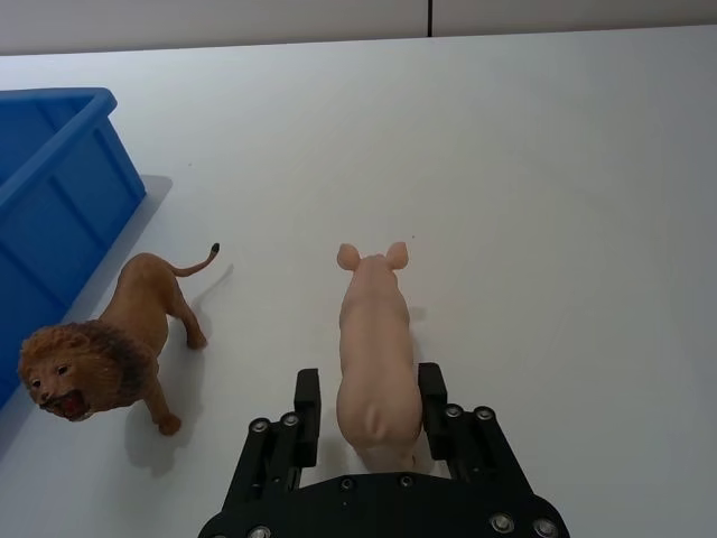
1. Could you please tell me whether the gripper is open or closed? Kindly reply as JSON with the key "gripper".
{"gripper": "open"}
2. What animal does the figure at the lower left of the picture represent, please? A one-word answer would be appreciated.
Lion
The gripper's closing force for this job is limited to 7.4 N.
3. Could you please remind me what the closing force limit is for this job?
The limit is 7.4 N.
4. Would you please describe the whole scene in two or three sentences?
A black two-fingered gripper reaches in from the bottom of the view, with a pink toy pig between its fingers. A brown toy lion stands to the left, near a blue plastic bin. Everything rests on a plain white surface.
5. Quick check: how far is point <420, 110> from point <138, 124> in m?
0.244 metres
